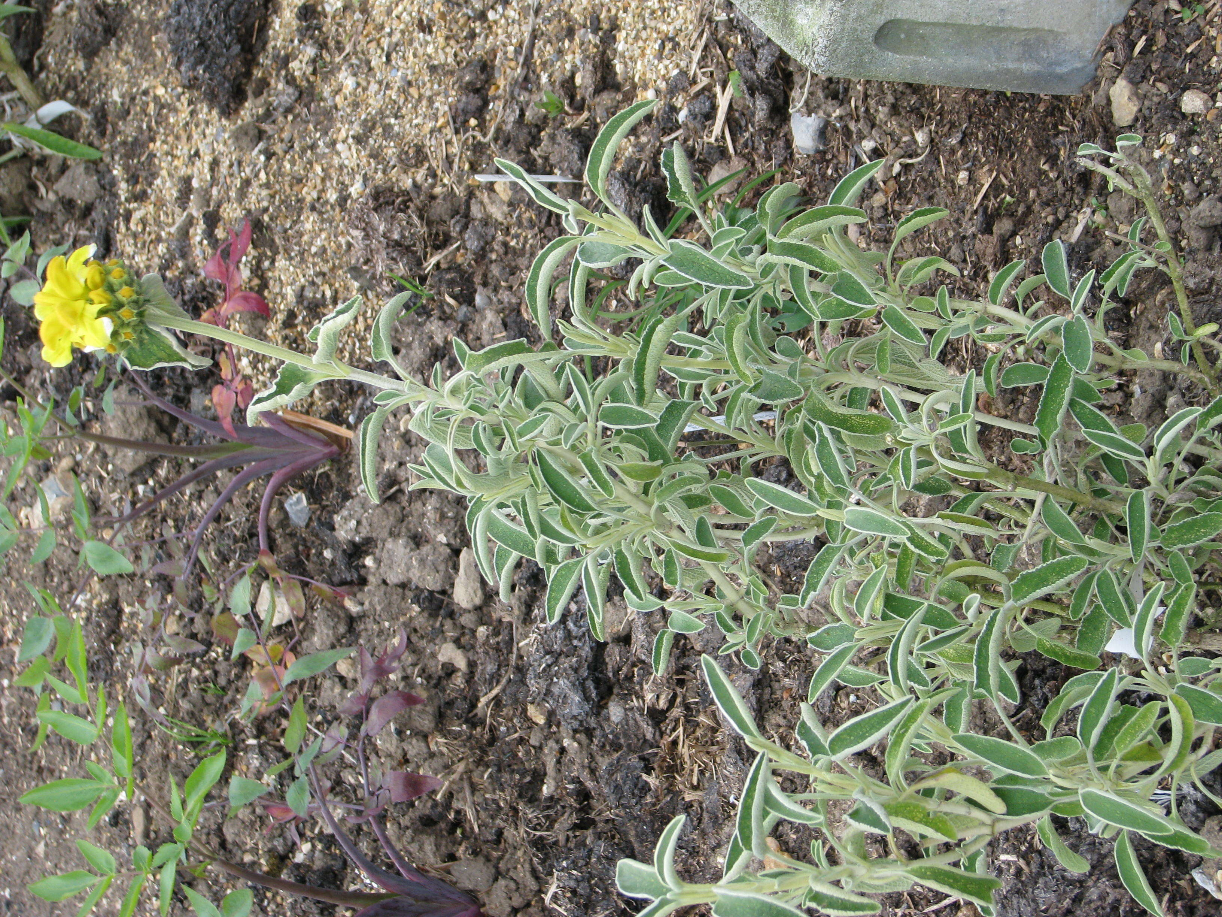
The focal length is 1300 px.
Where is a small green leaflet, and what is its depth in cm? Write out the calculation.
Location: (611, 146)
Opposite edges: (587, 182), (647, 99)
Size in the image = √((647 − 587)² + (182 − 99)²) = 102 px
Real size ≈ 4.5 cm
Depth = focal length × real size / size in the image = 1300 × 4.5 / 102 = 57.4 cm
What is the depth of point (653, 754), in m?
0.854
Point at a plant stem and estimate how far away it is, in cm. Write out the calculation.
Location: (281, 352)
Opposite edges: (157, 315), (413, 392)
Size in the image = √((413 − 157)² + (392 − 315)²) = 267 px
Real size ≈ 11.3 cm
Depth = focal length × real size / size in the image = 1300 × 11.3 / 267 = 55.0 cm
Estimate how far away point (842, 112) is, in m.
0.831
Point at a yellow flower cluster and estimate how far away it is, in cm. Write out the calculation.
Location: (72, 307)
Opposite edges: (64, 365), (83, 247)
Size in the image = √((83 − 64)² + (365 − 247)²) = 120 px
Real size ≈ 5.1 cm
Depth = focal length × real size / size in the image = 1300 × 5.1 / 120 = 55.2 cm
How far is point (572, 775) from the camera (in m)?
0.870
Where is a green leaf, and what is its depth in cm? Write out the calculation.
Location: (544, 280)
Opposite edges: (539, 332), (560, 236)
Size in the image = √((560 − 539)² + (332 − 236)²) = 98 px
Real size ≈ 4.4 cm
Depth = focal length × real size / size in the image = 1300 × 4.4 / 98 = 58.4 cm
